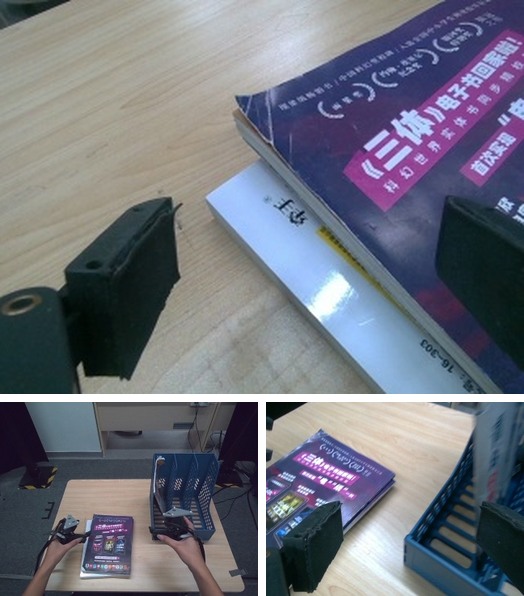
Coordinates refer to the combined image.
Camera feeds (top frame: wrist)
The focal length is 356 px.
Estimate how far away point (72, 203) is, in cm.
19.4
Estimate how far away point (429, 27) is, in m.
0.192
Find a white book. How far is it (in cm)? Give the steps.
Pixel: (306, 272)
Opposite edges: (316, 322), (362, 278)
Apparent size = √((362 − 316)² + (322 − 278)²) = 64 px
Physical size ≈ 2.4 cm
Distance = focal length × physical size / apparent size = 356 × 2.4 / 64 = 13.3 cm
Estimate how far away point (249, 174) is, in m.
0.168
